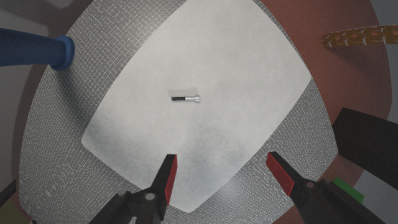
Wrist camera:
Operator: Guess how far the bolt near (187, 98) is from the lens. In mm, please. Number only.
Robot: 312
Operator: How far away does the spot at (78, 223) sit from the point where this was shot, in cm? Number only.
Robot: 36.9
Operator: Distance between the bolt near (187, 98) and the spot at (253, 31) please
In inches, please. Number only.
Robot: 8.9
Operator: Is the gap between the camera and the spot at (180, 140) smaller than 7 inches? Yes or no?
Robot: no
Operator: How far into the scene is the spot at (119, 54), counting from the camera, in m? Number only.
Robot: 0.282
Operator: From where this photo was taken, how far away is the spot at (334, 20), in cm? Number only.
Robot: 104.0
